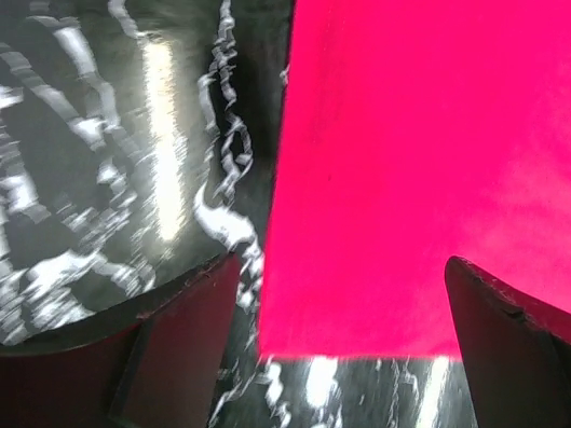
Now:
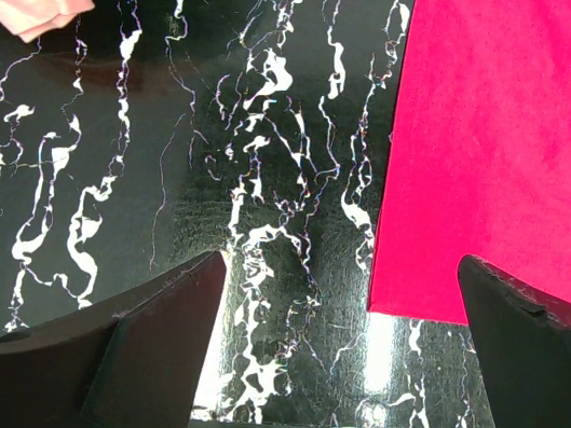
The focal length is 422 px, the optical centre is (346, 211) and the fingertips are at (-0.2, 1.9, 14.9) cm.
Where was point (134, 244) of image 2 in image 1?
out of view
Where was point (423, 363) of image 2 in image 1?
[341, 396]
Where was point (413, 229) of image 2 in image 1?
[331, 240]
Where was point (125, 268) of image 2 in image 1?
out of view
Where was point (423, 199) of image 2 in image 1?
[349, 193]
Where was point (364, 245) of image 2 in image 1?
[247, 269]
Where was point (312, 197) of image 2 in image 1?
[141, 201]
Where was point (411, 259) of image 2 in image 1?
[326, 283]
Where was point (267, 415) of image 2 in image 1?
out of view
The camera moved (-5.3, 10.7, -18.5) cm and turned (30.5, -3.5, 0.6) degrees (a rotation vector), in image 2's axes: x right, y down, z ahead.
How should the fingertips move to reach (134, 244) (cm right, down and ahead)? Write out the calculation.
In image 1: out of view, so can't triangulate
Estimated depth ≈ 33.6 cm
Right of the camera ≈ -17.1 cm
Down from the camera ≈ 2.7 cm
Offset = (right, down, depth) - fingertips = (-17.1, 2.7, 33.6) - (-0.2, 1.9, 14.9) = (-16.9, 0.8, 18.7) cm
Is that point where the fingertips would close? no
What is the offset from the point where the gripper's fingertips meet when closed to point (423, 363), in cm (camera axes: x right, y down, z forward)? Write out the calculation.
In image 1: (341, 396)
Lens distortion: small
With the camera's turn undone = (341, 396) rotated by (-30.5, 3.5, -0.6) degrees = (377, 796)
Disparity in y = 796 - 363 = 433 px
Pixels from centre = 796 - 211 = 585 px
Depth = (focal length * move down - pixels from centre * move ahead) / disparity = (422 * 10.7 - 585 * (-18.5)) / 433 = (4515.4 - (-10822.5)) / 433 = 15337.9 / 433 = 35.4 cm
Right of the camera ≈ 6.4 cm
Down from the camera ≈ 12.9 cm
Offset = (right, down, depth) - fingertips = (6.4, 12.9, 35.4) - (-0.2, 1.9, 14.9) = (6.6, 11.0, 20.5) cm
Is that point where the fingertips would close? no
